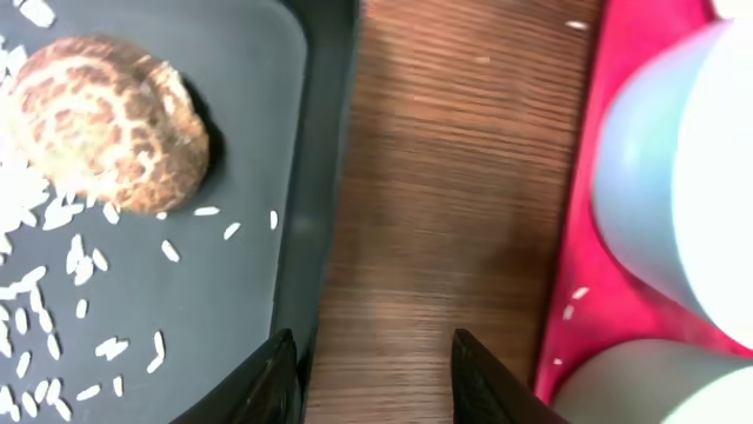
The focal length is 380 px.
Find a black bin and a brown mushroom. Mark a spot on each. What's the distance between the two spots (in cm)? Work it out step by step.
Black bin: at (237, 177), depth ~ 12.3 cm
Brown mushroom: at (107, 123), depth ~ 9.5 cm
Gap across the image ~ 2.5 cm
Depth gap = 12.3 - 9.5 = 2.8 cm
Straight-line distance = sqrt(gap across the image**2 + depth gap**2) = sqrt(2.5**2 + 2.8**2) = 3.8 cm
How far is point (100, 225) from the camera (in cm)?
11.5
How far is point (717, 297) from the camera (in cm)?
11.4
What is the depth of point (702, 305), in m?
0.11
